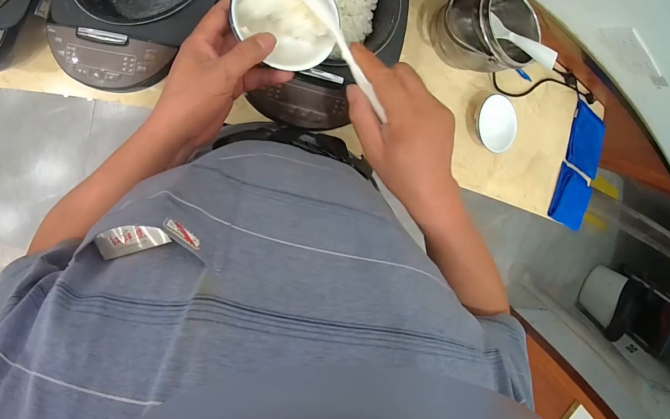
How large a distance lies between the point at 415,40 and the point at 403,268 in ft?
1.666

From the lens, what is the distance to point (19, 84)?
15.51 inches

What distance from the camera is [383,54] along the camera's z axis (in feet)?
1.403

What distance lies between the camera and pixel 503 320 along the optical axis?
37.2cm

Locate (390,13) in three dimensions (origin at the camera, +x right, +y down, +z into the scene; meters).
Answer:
(0.091, -0.266, 0.423)

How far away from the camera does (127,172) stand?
271 mm

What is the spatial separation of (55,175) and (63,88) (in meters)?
0.990

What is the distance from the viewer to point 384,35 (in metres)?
0.422

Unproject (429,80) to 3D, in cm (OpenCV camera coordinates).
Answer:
(19.7, -24.7, 63.2)

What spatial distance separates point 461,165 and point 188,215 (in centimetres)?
61.9

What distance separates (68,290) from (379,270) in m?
0.206

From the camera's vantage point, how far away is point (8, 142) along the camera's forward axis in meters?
0.969

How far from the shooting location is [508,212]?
62.60 inches

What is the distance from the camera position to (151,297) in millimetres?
173

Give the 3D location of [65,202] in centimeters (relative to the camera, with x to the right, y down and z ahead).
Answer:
(-27.0, -0.7, 27.3)

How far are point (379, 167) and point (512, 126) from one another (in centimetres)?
48.9

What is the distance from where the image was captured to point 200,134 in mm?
303

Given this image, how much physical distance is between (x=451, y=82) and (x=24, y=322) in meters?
0.728
